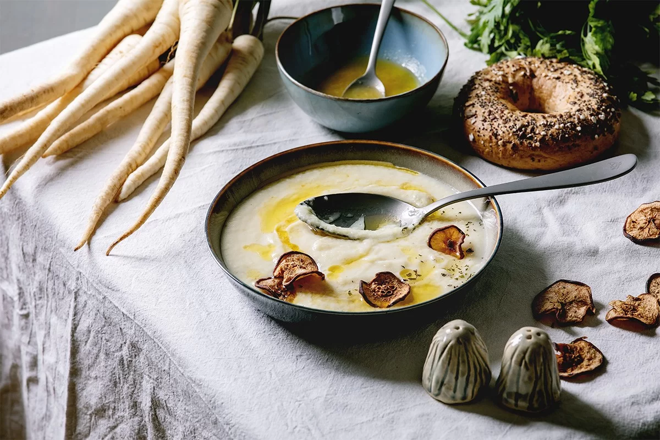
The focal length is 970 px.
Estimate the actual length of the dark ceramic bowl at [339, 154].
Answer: Roughly 7.0 inches.
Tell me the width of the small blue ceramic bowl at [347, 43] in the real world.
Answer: My estimate is 5.0 inches.
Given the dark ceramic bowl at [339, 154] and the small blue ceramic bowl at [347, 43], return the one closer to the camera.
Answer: Pretty sure it's the dark ceramic bowl.
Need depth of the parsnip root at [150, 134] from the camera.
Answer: About 26.2 inches from the camera.
